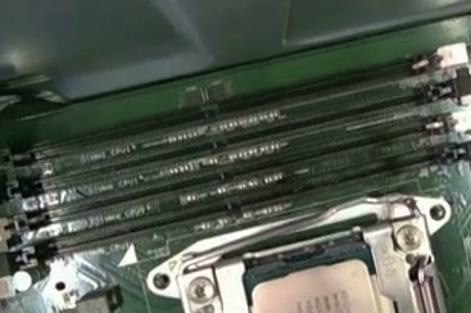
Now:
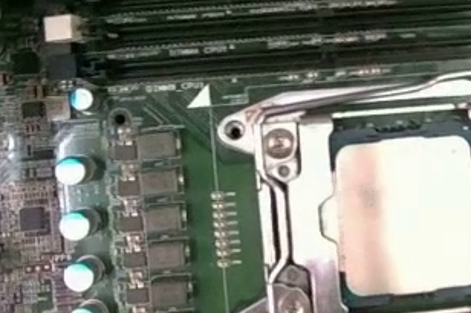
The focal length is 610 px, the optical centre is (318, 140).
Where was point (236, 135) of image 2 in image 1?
[163, 284]
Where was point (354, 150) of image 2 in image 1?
[266, 285]
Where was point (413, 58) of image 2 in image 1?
[310, 191]
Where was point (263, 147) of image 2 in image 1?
[187, 295]
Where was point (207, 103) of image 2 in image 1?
[134, 260]
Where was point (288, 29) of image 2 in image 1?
[195, 184]
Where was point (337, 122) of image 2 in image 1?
[249, 261]
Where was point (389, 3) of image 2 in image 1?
[280, 146]
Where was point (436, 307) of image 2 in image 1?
out of view
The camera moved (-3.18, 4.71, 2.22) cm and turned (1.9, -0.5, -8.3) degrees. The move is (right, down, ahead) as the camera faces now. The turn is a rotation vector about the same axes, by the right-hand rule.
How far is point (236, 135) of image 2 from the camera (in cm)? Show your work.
Match in image 1: (163, 284)
Lens distortion: small
With the camera's turn undone = (163, 284) rotated by (-1.9, 0.5, 8.3) degrees = (147, 281)
Shift in y = 281 - 135 = 146 px
Pixels from centre = 281 - 140 = 141 px
Depth = (focal length · move down - pixels from centre · move ahead) / shift = (610 · 4.71 - 141 · 2.22) / 146 = (2873.1 - 313.02) / 146 = 2560.08 / 146 = 17.5 cm
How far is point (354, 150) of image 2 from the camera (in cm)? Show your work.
Match in image 1: (266, 285)
Lens distortion: small
With the camera's turn undone = (266, 285) rotated by (-1.9, 0.5, 8.3) degrees = (249, 298)
Shift in y = 298 - 150 = 148 px
Pixels from centre = 298 - 140 = 158 px
Depth = (focal length · move down - pixels from centre · move ahead) / shift = (610 · 4.71 - 158 · 2.22) / 148 = (2873.1 - 350.76) / 148 = 2522.34 / 148 = 17.0 cm
